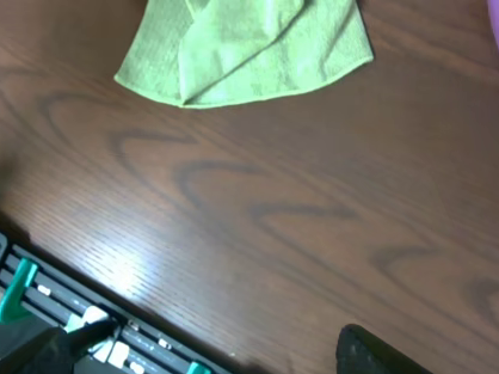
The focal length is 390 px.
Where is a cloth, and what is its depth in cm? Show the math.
Position in the image: (221, 53)
Endpoints: (128, 53), (371, 53)
Size in pixels = 371 - 128 = 243 px
True size ≈ 28.4 cm
Depth = focal length × true size / size in pixels = 390 × 28.4 / 243 = 45.6 cm
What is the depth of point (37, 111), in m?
0.50
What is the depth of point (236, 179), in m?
0.44
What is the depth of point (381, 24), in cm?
42.4
